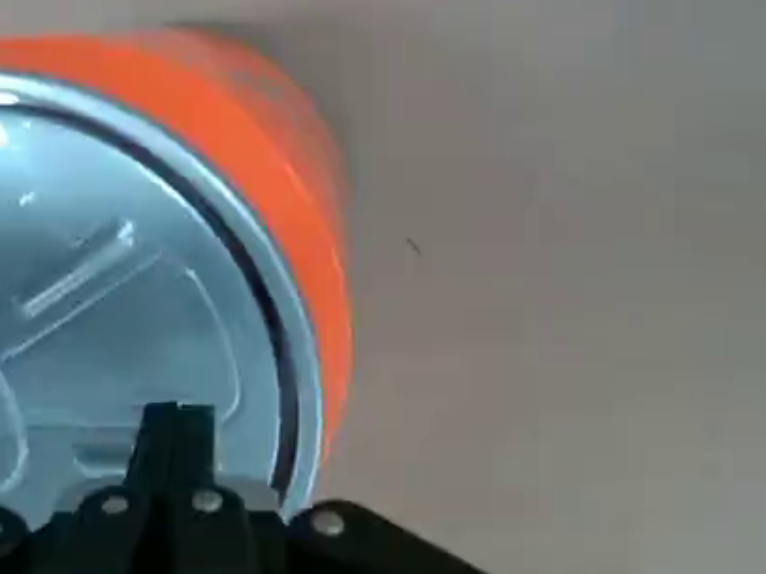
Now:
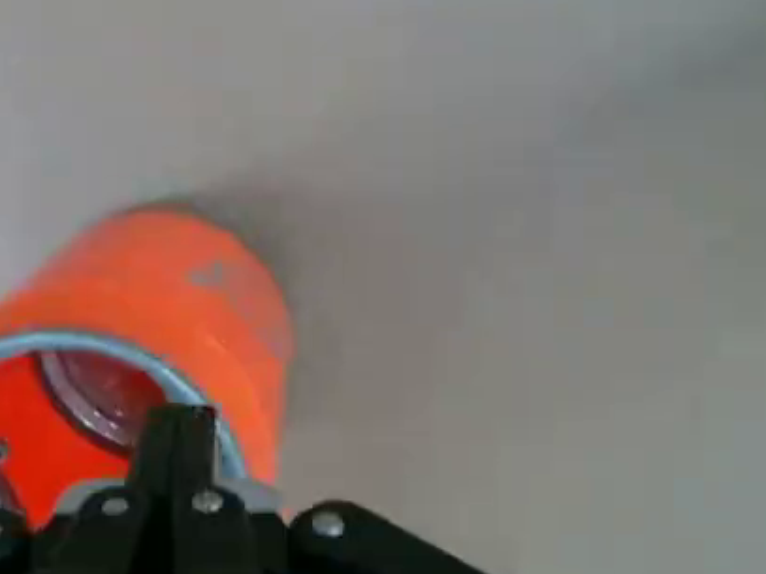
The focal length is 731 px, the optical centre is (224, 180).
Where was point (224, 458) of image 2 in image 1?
[287, 341]
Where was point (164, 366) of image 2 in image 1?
[194, 157]
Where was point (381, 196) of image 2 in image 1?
[503, 44]
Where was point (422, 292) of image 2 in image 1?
[541, 189]
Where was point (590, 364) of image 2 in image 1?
[763, 315]
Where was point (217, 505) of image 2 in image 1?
on the gripper
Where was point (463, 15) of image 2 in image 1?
out of view
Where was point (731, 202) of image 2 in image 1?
out of view
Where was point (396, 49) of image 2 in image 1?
out of view
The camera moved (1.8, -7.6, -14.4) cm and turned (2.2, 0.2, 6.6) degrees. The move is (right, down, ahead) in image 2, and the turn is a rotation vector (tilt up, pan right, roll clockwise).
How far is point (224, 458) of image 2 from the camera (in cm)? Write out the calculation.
Match in image 1: (287, 341)
Lens distortion: small
Without the rotation = (287, 341) rotated by (-2.2, -0.2, -6.6) degrees = (305, 362)
Disparity in y = 362 - 458 = -96 px
Pixels from centre = 362 - 180 = 182 px
Depth = (focal length · move down - pixels from centre · move ahead) / disparity = (731 · (-7.6) - 182 · (-14.4)) / (-96) = (-5555.6 - (-2620.8)) / (-96) = -2934.8 / (-96) = 30.6 cm
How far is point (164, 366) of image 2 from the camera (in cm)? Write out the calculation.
Match in image 1: (194, 157)
Lens distortion: small
Without the rotation = (194, 157) rotated by (-2.2, -0.2, -6.6) degrees = (191, 189)
Disparity in y = 189 - 366 = -177 px
Pixels from centre = 189 - 180 = 9 px
Depth = (focal length · move down - pixels from centre · move ahead) / disparity = (731 · (-7.6) - 9 · (-14.4)) / (-177) = (-5555.6 - (-129.6)) / (-177) = -5426 / (-177) = 30.7 cm
